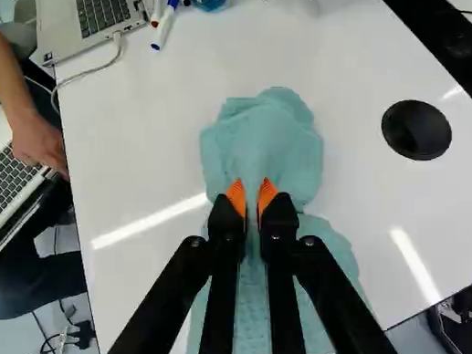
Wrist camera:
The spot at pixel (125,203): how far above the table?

0.0cm

